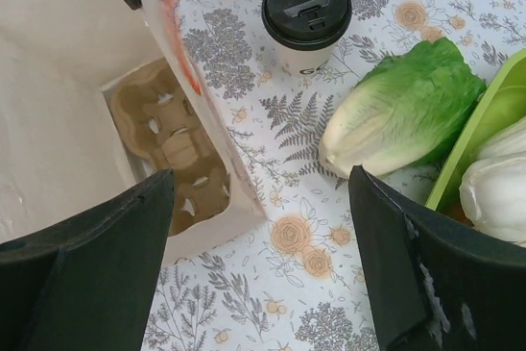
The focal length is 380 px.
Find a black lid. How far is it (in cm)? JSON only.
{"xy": [306, 14], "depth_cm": 36.3}
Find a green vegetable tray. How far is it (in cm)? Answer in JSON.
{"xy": [517, 90], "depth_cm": 43.3}
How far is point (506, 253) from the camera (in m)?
0.070
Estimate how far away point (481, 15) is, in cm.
47.6
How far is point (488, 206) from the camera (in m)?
0.292
